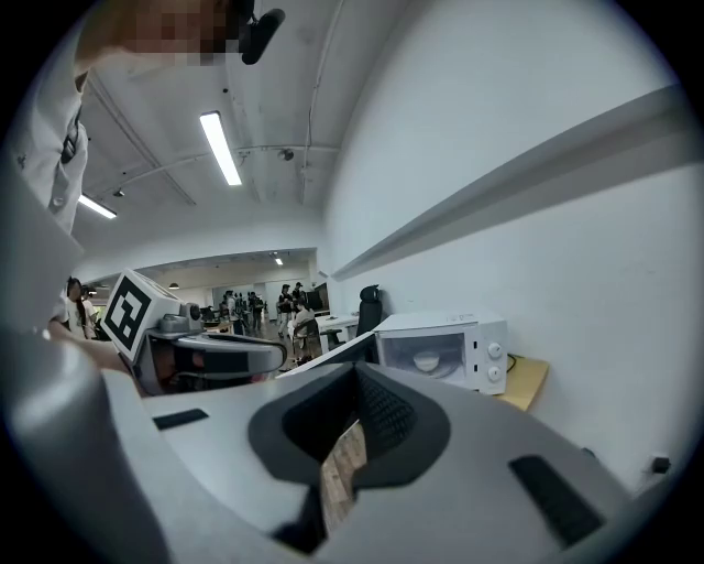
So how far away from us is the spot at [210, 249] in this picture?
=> The depth is 2.75 m.
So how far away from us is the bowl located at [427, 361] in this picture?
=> The depth is 0.57 m.
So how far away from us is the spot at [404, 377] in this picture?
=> The depth is 0.08 m.
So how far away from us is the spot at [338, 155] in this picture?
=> The depth is 2.14 m.
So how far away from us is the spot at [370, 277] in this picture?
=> The depth is 1.98 m.
